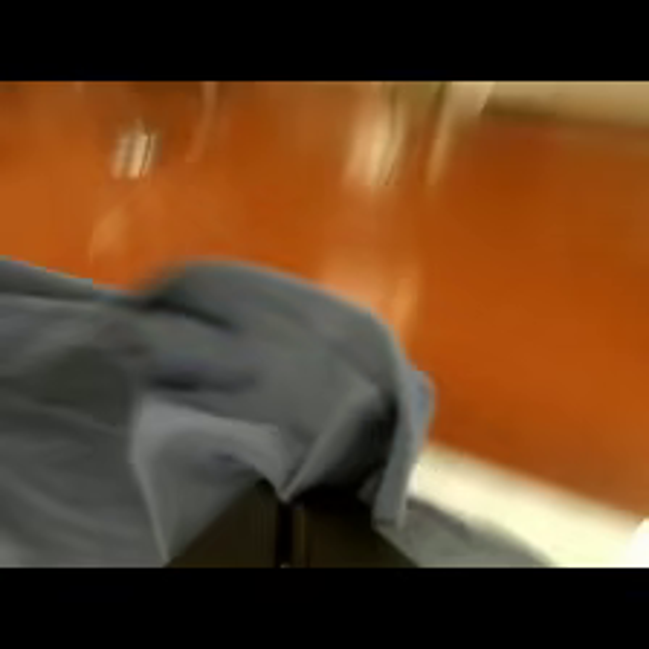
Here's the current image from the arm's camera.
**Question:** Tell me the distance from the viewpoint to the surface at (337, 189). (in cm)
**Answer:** 73.4

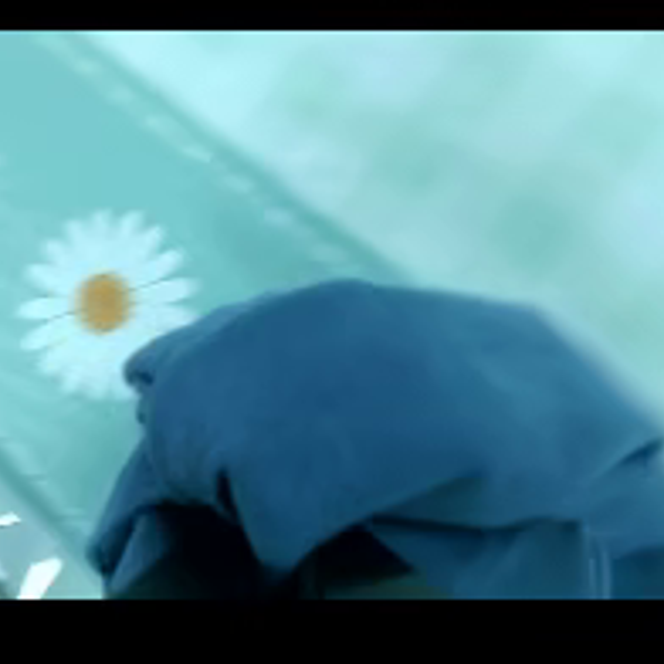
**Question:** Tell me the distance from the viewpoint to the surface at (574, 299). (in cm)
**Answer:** 41.3

